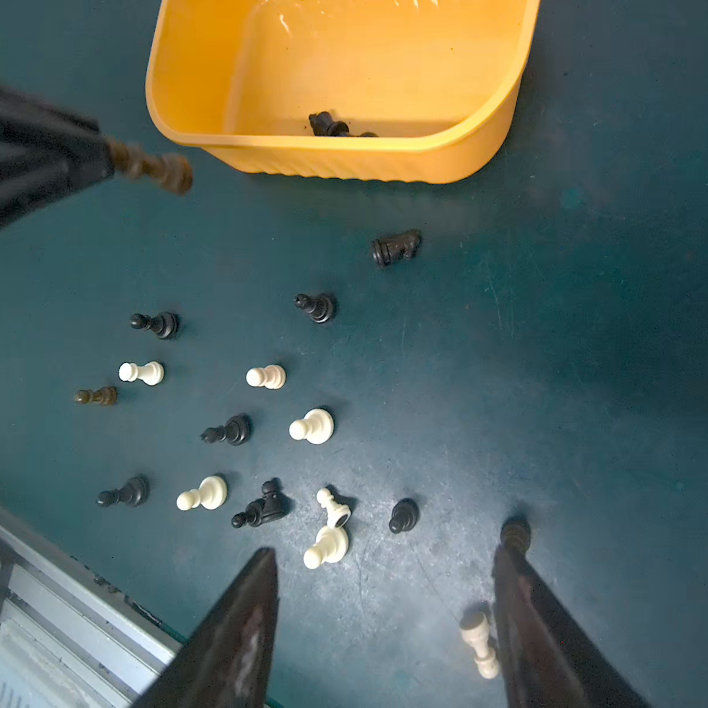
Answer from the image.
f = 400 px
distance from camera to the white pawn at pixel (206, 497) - 285 mm
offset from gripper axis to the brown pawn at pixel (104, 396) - Left by 227 mm and down by 94 mm
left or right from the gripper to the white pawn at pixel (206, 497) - Left
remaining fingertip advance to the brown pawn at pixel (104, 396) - 217 mm
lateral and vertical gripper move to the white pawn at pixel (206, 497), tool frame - Left by 120 mm and down by 129 mm
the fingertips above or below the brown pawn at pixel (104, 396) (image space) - Below
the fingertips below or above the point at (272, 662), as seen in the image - Above
